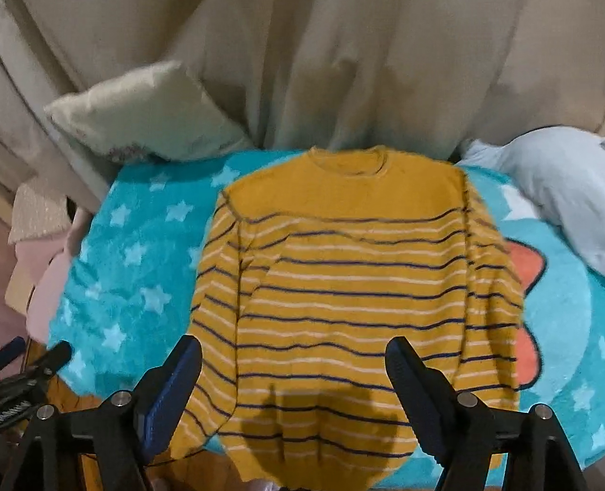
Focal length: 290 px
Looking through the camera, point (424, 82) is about 37cm away.
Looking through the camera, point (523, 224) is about 39cm away.
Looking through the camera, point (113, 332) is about 40cm away.
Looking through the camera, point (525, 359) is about 30cm away.
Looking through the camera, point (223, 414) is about 31cm away.
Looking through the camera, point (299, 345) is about 34cm away.
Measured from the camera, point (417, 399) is 9cm away.
